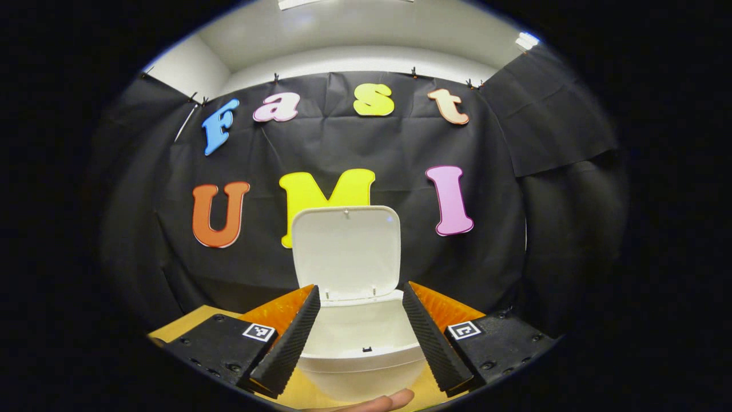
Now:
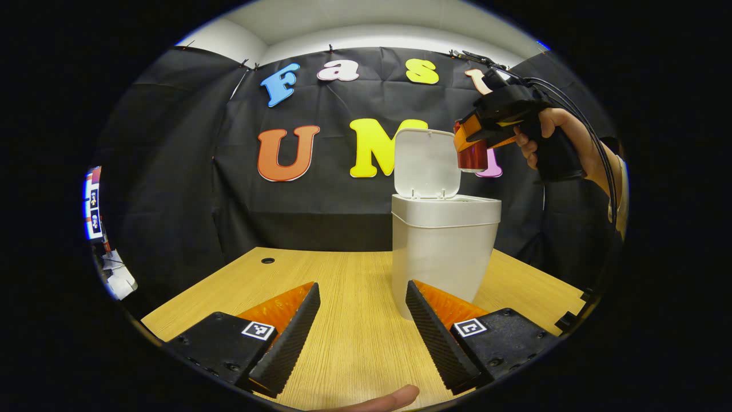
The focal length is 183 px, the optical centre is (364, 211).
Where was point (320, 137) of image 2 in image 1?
[250, 197]
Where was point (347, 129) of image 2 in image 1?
[277, 187]
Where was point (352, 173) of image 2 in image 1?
[283, 242]
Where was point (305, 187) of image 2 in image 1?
[237, 255]
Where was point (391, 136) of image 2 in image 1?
[327, 195]
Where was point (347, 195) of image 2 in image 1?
[279, 267]
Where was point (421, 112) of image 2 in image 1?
[368, 156]
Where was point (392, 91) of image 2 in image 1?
[333, 132]
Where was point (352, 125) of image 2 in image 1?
[282, 181]
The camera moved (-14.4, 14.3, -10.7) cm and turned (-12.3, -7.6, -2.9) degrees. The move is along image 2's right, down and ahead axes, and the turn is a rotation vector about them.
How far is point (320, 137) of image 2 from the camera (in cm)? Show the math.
In image 1: (250, 197)
Lens distortion: too large to triangulate
Depth by eye ≈ 68.8 cm
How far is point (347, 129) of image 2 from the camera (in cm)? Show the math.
In image 1: (277, 187)
Lens distortion: too large to triangulate
Depth by eye ≈ 68.5 cm
